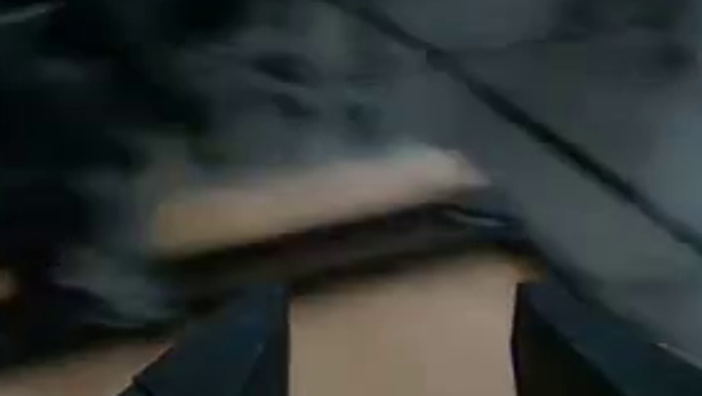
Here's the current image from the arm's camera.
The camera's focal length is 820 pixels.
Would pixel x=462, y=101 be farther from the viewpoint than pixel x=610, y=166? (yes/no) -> yes
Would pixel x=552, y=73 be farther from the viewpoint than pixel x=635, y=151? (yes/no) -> yes
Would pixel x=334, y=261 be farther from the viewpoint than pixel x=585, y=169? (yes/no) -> no
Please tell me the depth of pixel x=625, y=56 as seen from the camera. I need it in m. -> 2.90
